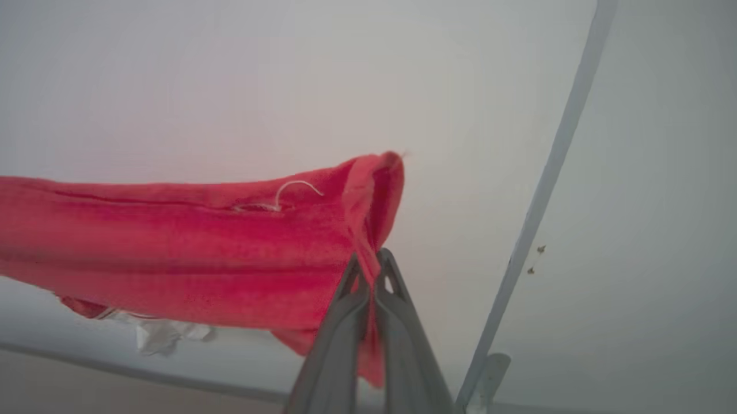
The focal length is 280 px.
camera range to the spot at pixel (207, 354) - 16.1 in.
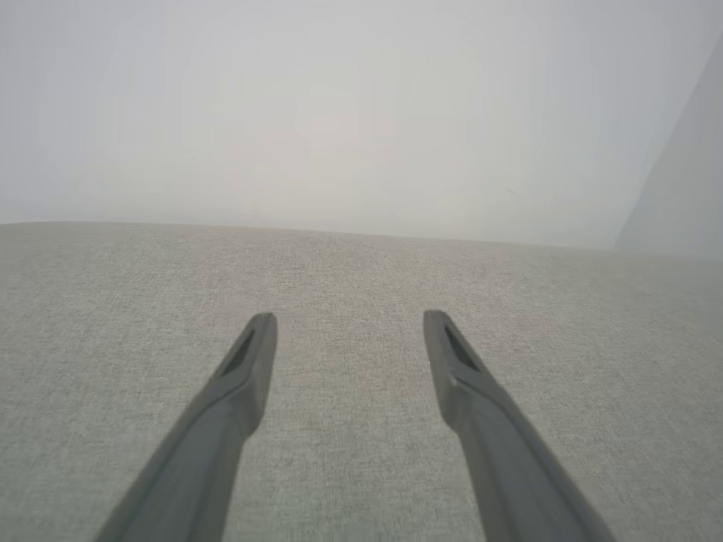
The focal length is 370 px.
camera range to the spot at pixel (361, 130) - 20.6 in.
